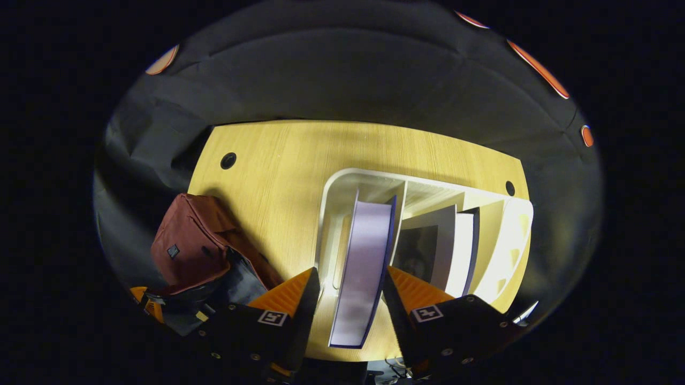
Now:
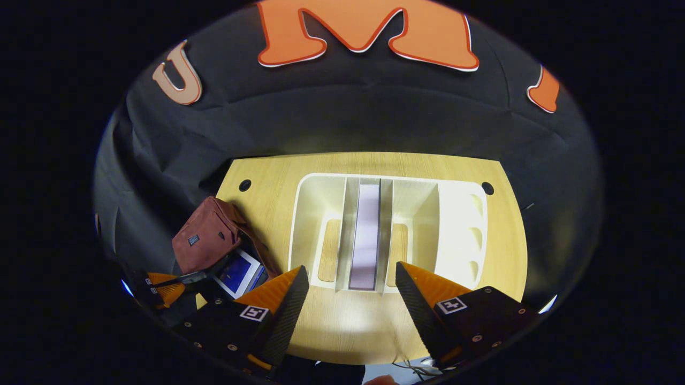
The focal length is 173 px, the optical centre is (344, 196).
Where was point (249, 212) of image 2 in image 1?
[235, 202]
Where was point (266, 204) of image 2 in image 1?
[257, 188]
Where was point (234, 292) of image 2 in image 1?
hidden
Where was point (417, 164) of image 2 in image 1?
[449, 150]
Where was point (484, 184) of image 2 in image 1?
[507, 183]
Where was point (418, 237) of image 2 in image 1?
hidden
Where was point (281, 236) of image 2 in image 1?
[280, 235]
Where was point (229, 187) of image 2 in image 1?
[208, 163]
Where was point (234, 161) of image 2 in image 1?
[215, 129]
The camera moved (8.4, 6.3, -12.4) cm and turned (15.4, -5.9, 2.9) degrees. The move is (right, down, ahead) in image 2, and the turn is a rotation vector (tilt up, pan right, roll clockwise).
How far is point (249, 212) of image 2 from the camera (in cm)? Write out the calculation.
Same point in image 1: (235, 202)
Lens distortion: too large to triangulate
Depth ≈ 48.5 cm
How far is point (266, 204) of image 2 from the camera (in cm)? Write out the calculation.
Same point in image 1: (257, 188)
Lens distortion: too large to triangulate
Depth ≈ 49.3 cm
